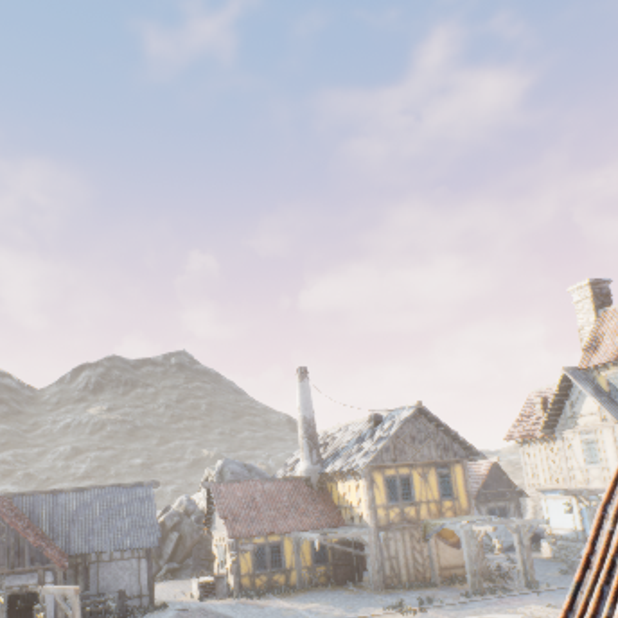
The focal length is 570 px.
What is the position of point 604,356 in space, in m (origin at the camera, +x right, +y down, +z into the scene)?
(13.82, 2.69, 30.41)

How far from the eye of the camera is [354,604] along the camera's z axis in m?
24.3

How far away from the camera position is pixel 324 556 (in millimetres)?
29545

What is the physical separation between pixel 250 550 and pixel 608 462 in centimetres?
1757

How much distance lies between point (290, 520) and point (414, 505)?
20.9 ft

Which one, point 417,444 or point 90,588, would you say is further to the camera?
point 417,444

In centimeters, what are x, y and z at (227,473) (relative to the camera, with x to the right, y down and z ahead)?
(-572, 1151, 3804)

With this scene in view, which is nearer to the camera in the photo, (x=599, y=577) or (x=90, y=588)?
(x=599, y=577)

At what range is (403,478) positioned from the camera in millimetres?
29354

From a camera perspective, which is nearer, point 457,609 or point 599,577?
point 599,577

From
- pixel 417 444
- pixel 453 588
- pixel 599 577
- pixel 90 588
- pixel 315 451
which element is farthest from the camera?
pixel 315 451

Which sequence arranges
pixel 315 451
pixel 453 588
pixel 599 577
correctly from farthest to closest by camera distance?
pixel 315 451 → pixel 453 588 → pixel 599 577

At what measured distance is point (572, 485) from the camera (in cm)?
3120

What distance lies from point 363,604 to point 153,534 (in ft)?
33.4

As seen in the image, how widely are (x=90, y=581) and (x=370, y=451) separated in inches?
593

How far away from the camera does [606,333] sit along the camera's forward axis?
31675mm

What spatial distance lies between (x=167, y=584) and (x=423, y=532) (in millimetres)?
15220

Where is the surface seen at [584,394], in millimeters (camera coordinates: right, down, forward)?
(13386, 4635, 31098)

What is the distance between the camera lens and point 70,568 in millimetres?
24192

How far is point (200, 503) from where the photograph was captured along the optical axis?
37.2 m

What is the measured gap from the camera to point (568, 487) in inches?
1237

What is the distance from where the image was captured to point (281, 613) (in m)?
23.1

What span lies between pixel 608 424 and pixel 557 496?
7384 millimetres
